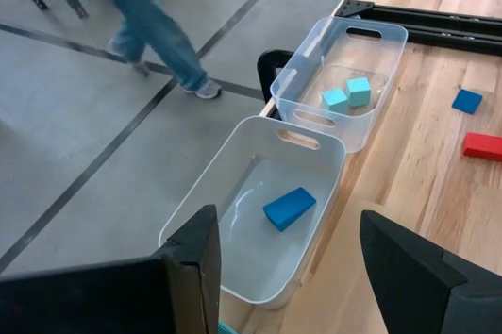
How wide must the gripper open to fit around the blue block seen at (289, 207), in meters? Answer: approx. 0.031 m
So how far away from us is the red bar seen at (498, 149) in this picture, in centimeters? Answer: approx. 37.8 cm
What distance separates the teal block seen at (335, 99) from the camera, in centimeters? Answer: approx. 44.5 cm
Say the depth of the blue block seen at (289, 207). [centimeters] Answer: approx. 37.2 cm
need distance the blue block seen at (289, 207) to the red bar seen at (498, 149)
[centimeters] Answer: approx. 27.1 cm
